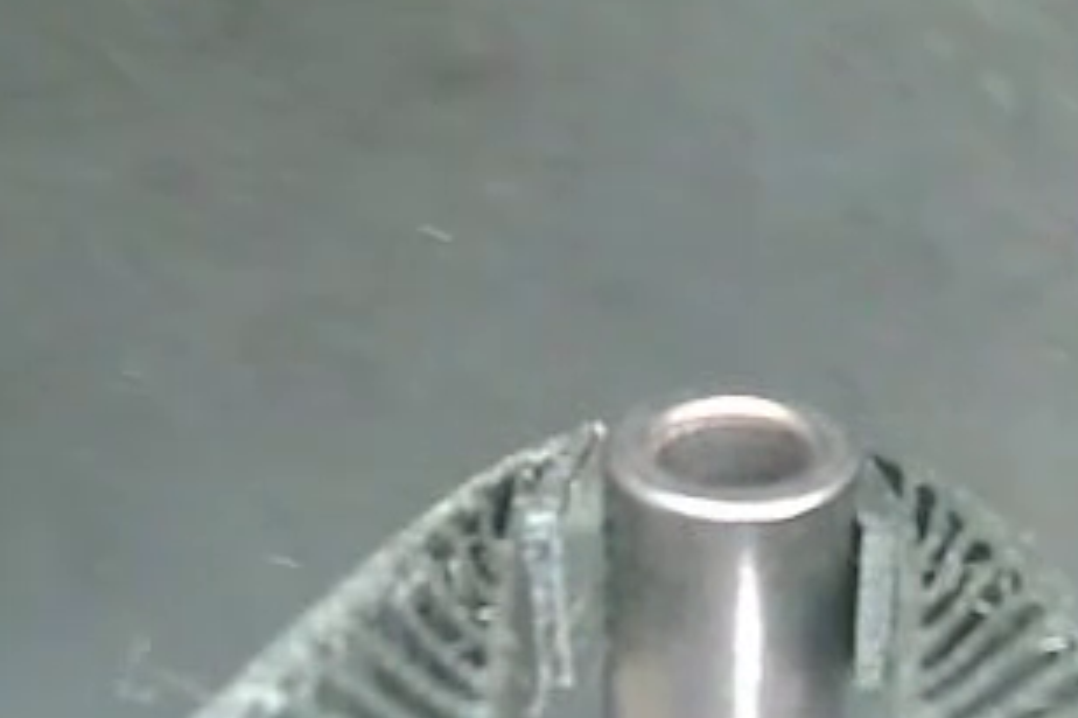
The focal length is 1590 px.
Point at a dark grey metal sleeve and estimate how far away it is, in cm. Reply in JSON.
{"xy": [733, 523], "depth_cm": 11.4}
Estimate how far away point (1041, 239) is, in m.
0.228
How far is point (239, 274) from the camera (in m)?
0.228
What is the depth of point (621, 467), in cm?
12.0
